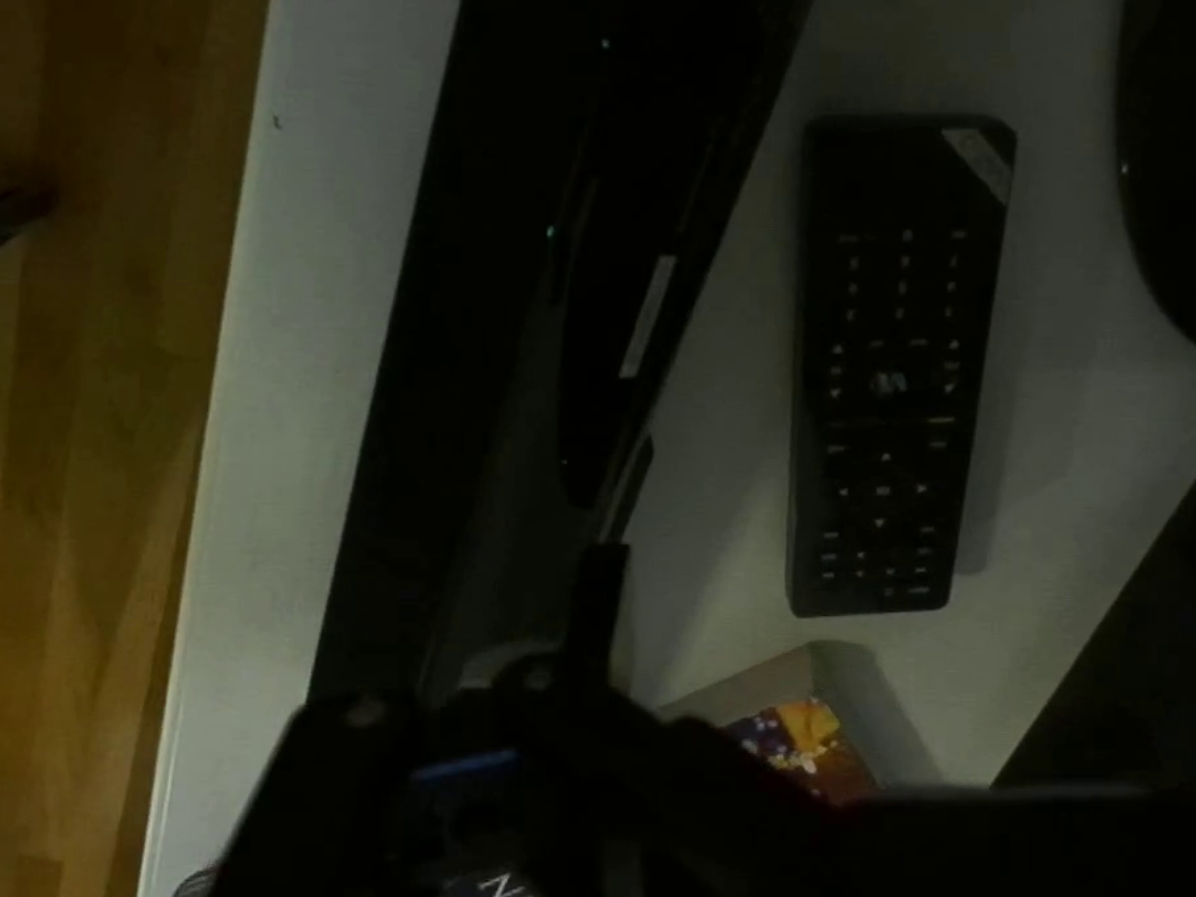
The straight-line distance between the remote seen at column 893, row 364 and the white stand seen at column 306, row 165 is 17 centimetres.
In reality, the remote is 6 centimetres wide.
